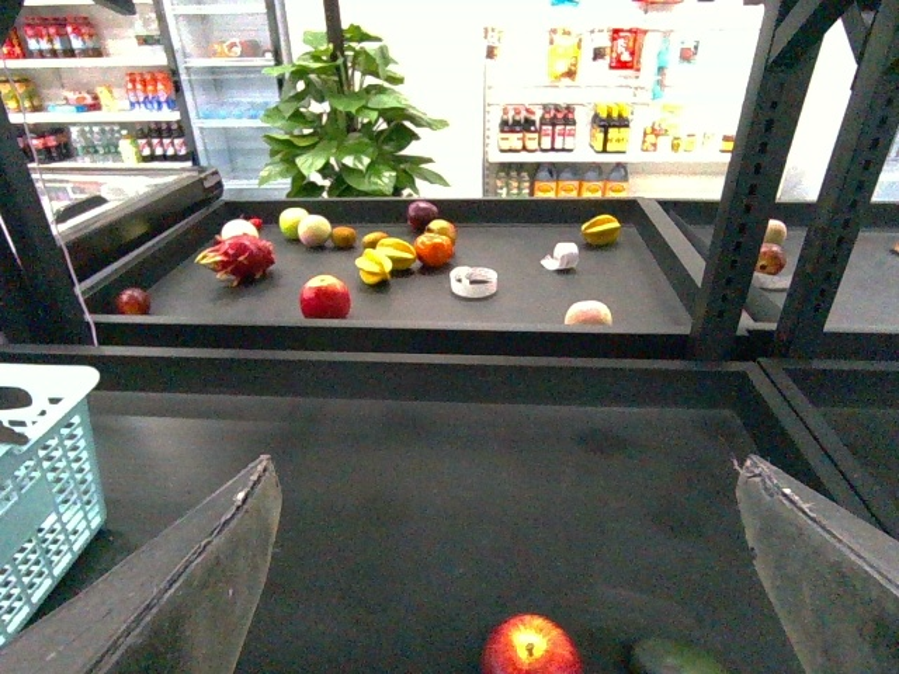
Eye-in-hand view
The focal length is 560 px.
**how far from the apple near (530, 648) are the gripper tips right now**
approx 0.409 meters

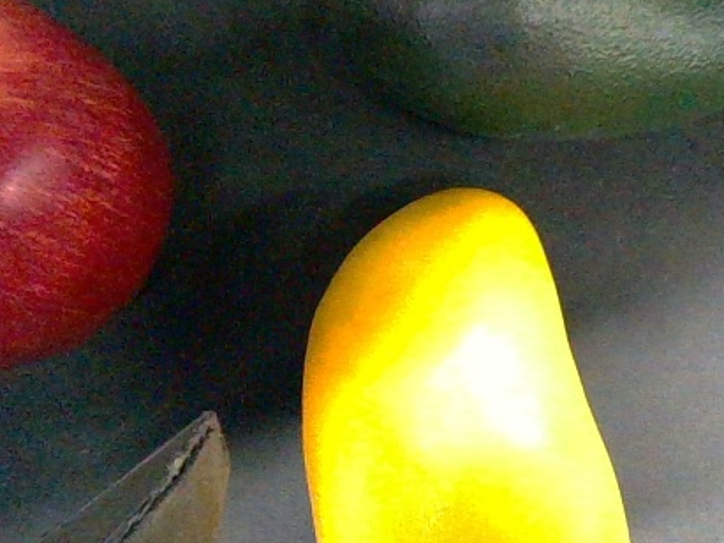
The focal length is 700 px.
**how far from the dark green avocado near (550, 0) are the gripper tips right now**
approx 0.084 meters

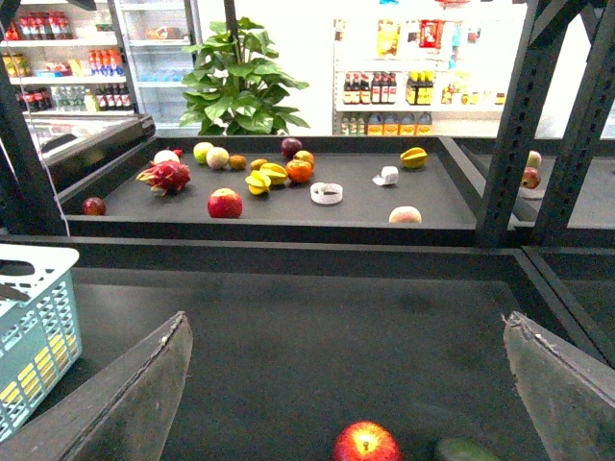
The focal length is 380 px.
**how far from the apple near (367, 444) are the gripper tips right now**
approx 0.407 meters

